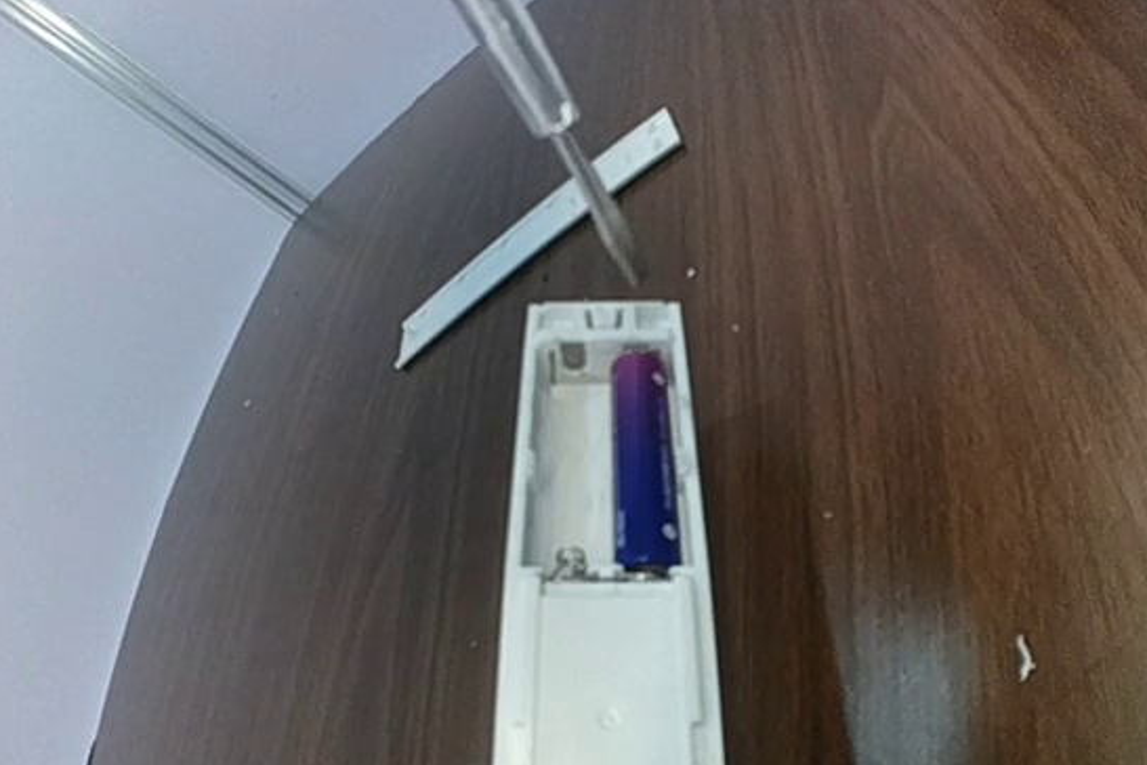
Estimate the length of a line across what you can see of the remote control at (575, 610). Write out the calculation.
True size ~ 2.9 cm
Opposite edges: (501, 610), (711, 610)
Apparent size = 711 - 501 = 210 px
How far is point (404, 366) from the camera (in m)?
0.29
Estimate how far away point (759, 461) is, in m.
0.15
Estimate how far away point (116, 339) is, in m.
0.57
